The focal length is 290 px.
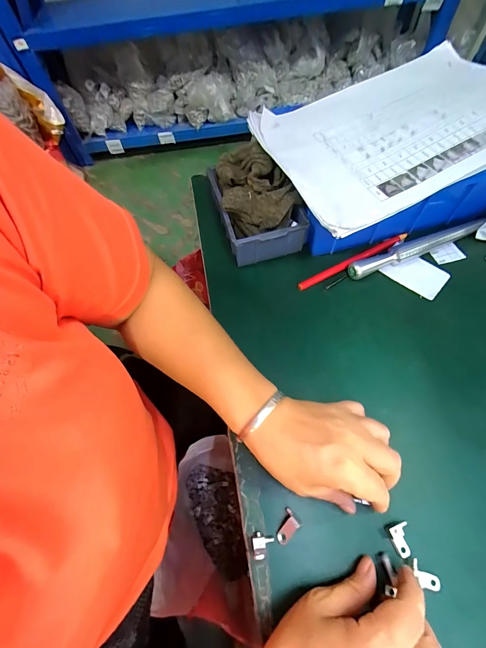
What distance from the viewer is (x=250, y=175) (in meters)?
0.368

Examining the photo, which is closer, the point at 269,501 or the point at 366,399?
the point at 269,501

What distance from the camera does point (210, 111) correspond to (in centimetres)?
184.6

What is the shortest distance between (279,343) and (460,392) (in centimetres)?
19.2

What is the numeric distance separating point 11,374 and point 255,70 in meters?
2.183

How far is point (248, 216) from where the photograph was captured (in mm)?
362

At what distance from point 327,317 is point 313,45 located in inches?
71.90

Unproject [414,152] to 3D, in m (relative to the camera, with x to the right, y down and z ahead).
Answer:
(0.189, -0.189, 0.321)

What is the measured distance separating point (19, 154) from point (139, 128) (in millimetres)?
2343

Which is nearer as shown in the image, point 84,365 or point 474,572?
point 84,365

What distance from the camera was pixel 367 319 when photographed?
34.6 centimetres

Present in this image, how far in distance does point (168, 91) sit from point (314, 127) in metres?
2.284

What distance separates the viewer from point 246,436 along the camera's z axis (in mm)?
239

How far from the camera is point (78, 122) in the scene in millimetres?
1913

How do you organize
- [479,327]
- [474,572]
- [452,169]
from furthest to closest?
[479,327], [452,169], [474,572]

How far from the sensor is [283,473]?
0.225m

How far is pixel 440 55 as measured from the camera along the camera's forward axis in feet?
1.259

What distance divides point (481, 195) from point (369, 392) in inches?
11.30

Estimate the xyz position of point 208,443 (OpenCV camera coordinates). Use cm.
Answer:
(-5.8, 20.2, 49.5)

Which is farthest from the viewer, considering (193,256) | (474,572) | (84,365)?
(193,256)

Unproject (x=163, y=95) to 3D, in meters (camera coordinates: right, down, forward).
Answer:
(-0.543, -1.563, 1.990)

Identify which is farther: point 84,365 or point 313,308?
point 313,308

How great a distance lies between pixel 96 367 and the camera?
0.188 metres
